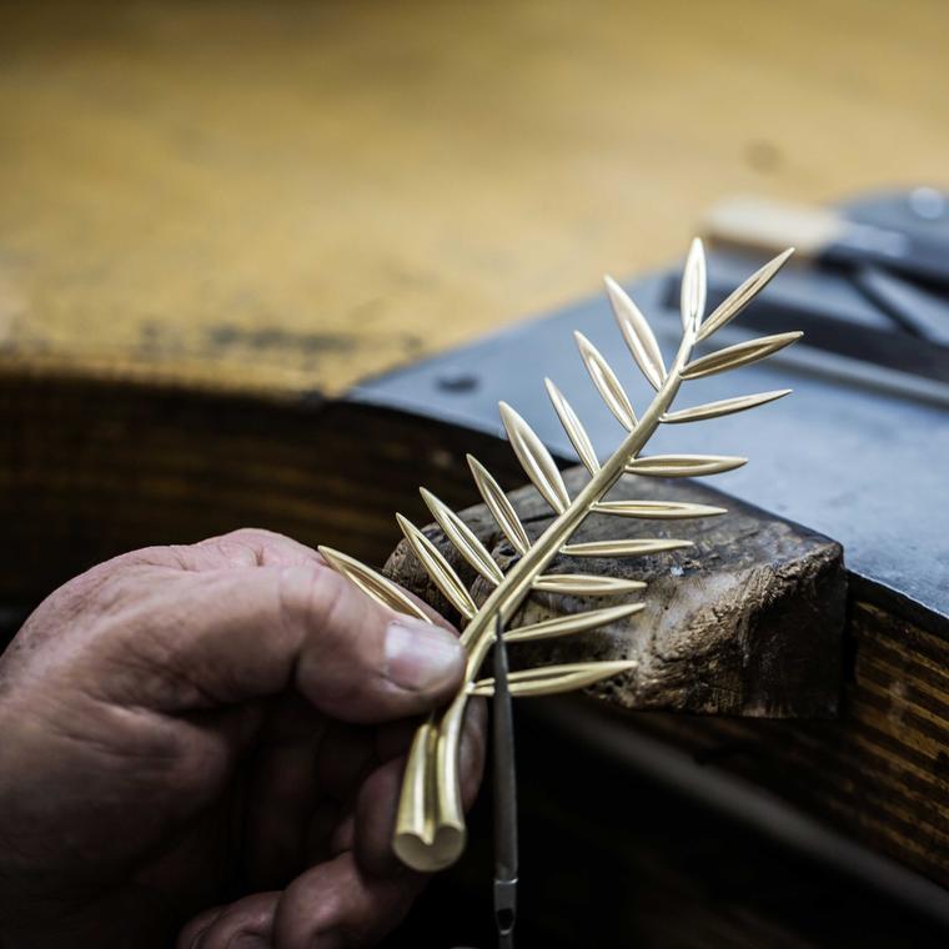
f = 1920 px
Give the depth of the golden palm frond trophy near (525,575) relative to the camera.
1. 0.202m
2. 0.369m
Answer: 2
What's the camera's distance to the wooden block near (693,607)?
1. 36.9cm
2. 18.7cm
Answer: 1
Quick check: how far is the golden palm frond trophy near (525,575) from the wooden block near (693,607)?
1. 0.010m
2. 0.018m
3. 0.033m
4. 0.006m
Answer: 3
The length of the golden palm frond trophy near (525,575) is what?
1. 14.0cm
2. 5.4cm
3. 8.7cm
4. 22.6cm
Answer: 1
